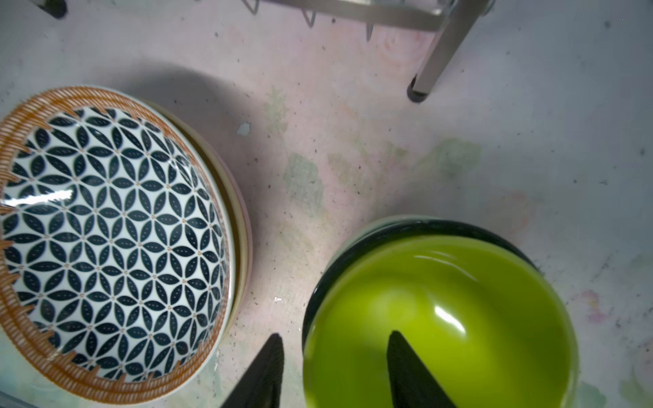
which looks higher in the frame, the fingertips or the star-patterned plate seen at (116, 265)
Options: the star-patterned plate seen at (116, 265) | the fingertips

the star-patterned plate seen at (116, 265)

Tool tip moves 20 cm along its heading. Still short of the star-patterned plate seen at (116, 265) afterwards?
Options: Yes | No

No

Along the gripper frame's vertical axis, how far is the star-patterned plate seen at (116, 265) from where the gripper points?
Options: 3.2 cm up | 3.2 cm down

3.2 cm down

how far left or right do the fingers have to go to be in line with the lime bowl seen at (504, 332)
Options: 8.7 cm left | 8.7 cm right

8.7 cm right

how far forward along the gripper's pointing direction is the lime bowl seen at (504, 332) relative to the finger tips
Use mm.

15 mm

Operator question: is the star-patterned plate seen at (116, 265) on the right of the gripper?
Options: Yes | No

No

